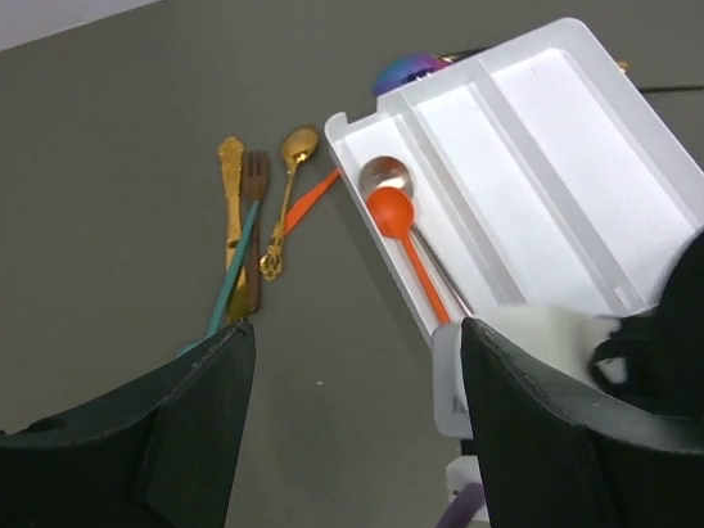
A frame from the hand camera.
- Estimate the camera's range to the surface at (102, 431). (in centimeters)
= 6.9
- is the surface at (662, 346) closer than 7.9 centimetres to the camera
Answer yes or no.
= no
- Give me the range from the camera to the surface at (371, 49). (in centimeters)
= 52.3
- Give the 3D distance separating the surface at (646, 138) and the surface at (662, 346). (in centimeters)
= 39.4
